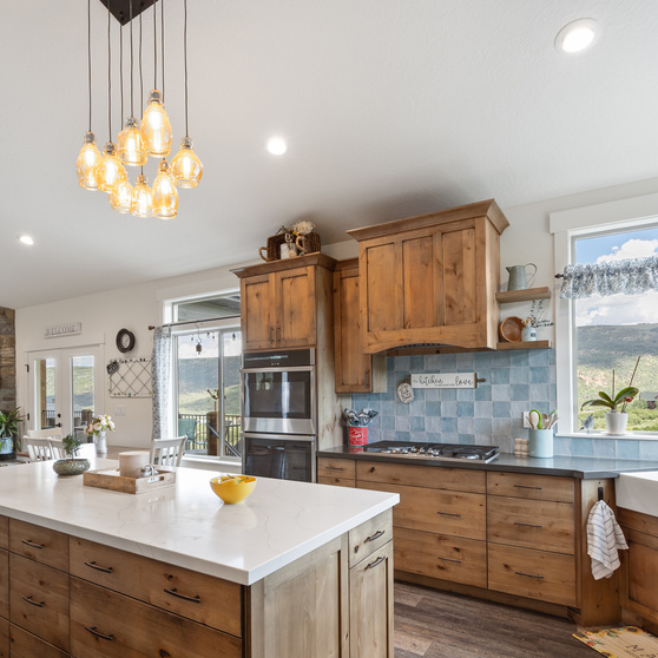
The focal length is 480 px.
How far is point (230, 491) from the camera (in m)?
1.794
